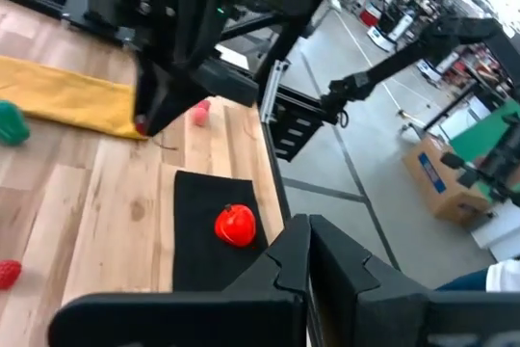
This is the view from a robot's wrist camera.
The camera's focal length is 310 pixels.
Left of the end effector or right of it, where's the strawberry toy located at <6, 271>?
The strawberry toy located at <6, 271>? left.

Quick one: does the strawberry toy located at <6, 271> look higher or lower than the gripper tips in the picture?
The strawberry toy located at <6, 271> is lower in the picture.

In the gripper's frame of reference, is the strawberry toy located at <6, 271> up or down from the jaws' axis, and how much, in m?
The up/down offset of the strawberry toy located at <6, 271> from the tool axis, in the gripper's frame, is 0.136 meters down.

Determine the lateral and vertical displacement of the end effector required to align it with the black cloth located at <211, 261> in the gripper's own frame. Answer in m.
To line the gripper up with the black cloth located at <211, 261> in its own frame, it should move 0.116 meters left and 0.210 meters down.

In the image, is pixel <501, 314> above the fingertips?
No.

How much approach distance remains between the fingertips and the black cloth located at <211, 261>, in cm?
27.8 centimeters ahead.

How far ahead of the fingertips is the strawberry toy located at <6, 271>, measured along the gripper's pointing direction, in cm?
15.5 centimeters forward.

